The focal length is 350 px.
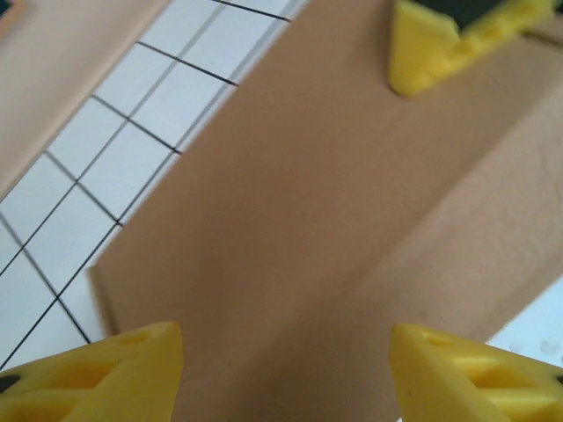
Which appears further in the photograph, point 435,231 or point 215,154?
point 215,154

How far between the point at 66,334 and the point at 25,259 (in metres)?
0.124

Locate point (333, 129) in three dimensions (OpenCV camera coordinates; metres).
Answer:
(0.029, -0.044, 0.184)

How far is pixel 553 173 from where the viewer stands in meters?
0.131

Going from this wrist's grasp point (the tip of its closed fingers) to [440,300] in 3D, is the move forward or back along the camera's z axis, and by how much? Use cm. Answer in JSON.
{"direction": "forward", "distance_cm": 4.8}

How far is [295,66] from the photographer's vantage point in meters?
0.212

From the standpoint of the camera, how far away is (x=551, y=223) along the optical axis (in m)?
0.132

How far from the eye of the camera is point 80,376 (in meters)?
0.072

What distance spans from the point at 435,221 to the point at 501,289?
1.45 inches

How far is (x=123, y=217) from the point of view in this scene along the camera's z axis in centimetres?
37.4

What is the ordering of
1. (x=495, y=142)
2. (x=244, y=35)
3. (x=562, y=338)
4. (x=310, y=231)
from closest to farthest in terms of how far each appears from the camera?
1. (x=495, y=142)
2. (x=310, y=231)
3. (x=562, y=338)
4. (x=244, y=35)

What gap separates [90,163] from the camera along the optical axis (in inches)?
16.87

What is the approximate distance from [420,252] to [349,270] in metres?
0.031

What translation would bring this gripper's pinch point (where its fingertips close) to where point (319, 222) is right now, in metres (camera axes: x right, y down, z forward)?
(0.018, -0.029, 0.077)

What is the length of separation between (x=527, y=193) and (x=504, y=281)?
1.40 inches

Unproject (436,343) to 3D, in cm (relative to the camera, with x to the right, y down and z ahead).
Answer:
(3.6, 3.0, 7.9)

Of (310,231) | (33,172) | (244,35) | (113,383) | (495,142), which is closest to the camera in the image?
(113,383)

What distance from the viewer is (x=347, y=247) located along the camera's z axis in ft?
0.524

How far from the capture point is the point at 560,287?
0.218 metres

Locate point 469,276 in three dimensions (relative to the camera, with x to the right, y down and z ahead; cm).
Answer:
(7.7, 2.6, 14.0)

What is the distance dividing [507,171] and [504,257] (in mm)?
34

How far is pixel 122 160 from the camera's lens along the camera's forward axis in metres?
0.408

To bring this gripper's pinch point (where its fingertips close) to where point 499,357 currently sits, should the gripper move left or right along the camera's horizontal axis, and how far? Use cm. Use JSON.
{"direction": "right", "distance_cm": 4.4}

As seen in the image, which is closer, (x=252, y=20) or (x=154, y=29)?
(x=252, y=20)

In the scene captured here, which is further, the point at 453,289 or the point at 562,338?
the point at 562,338

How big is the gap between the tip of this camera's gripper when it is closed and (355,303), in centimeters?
6.7
